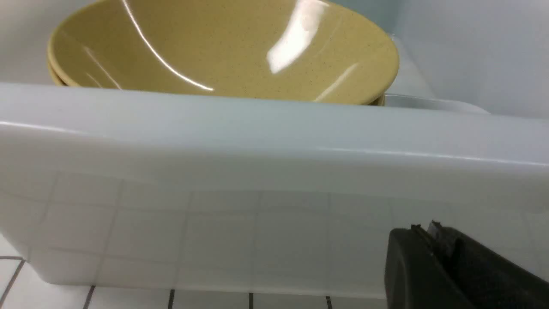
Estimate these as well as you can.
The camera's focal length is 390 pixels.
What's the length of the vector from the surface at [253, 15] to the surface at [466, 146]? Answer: 26.1 centimetres
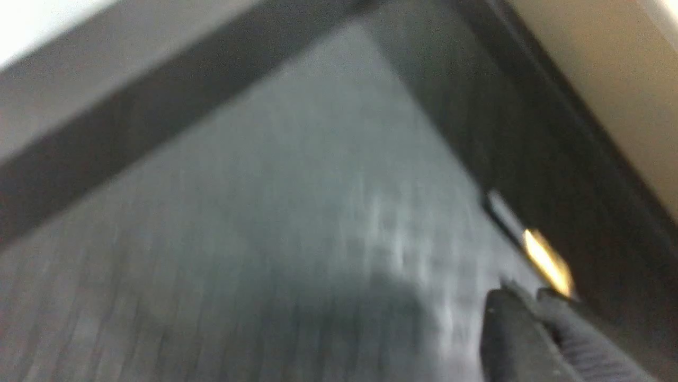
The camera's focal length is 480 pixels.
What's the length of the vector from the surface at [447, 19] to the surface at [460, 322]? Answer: 11.8 centimetres
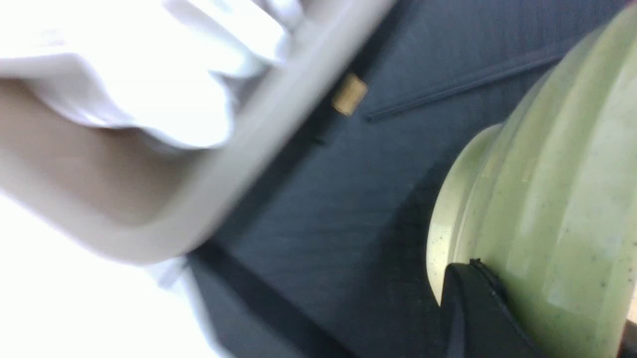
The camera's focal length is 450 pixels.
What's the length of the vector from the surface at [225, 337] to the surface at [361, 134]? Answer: 14.2 centimetres
